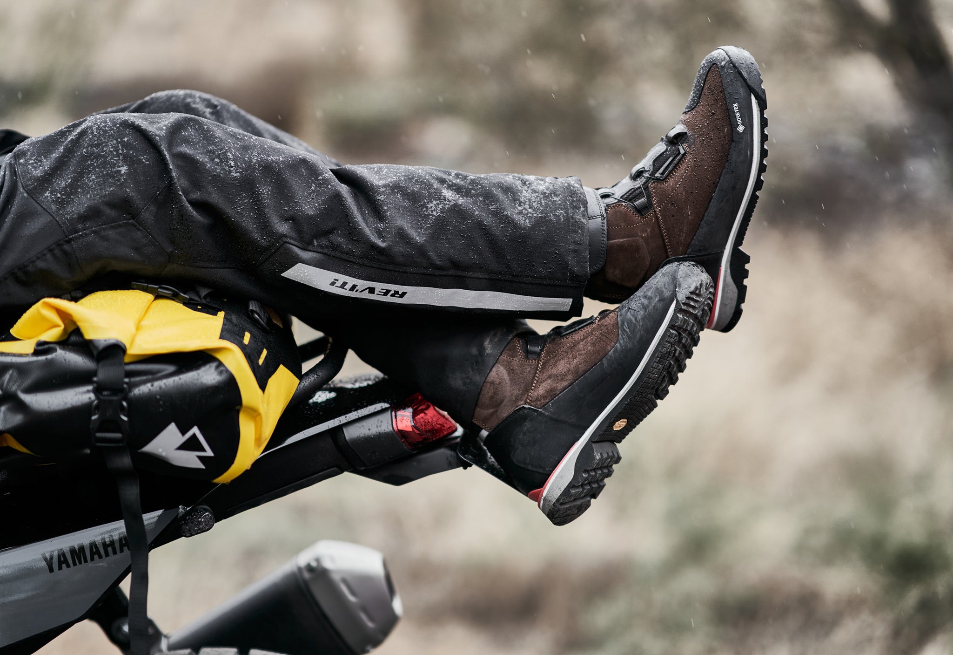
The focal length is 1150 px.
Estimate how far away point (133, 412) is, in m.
1.099
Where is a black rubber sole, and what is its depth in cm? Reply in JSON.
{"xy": [748, 213], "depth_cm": 127.1}
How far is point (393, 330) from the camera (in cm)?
125.9
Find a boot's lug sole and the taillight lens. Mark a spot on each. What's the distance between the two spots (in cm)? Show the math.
Boot's lug sole: at (756, 169), depth ≈ 125.9 cm
Taillight lens: at (420, 421), depth ≈ 128.9 cm
Offset in the image plane ≈ 46.1 cm
Depth offset = 128.9 − 125.9 = 3.0 cm
Distance = √(offset in the image plane² + depth offset²) = √(46.1² + 3.0²) = 46.2 cm
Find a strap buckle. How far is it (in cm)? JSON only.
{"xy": [110, 417], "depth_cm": 108.2}
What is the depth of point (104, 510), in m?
1.261
